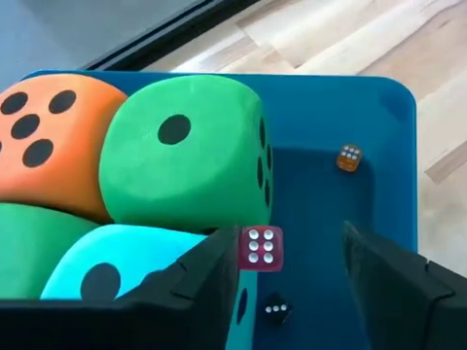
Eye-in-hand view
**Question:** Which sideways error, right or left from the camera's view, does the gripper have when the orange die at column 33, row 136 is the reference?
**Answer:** right

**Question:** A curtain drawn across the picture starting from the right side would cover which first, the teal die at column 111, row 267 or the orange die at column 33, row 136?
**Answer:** the teal die

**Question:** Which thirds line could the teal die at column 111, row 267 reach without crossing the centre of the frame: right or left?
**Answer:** left

